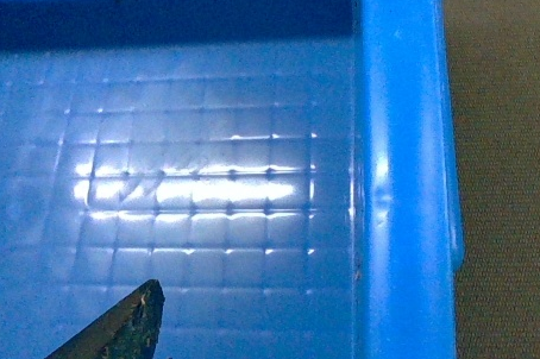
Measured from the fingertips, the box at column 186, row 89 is 21.9 cm away.
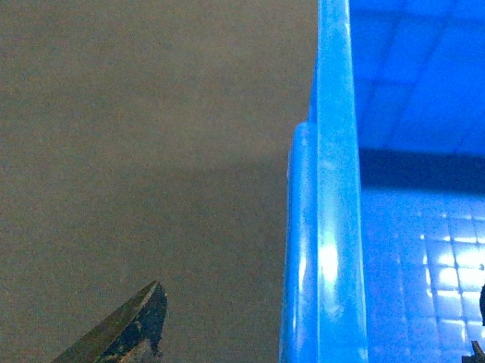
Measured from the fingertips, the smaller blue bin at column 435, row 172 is 26.2 cm away.
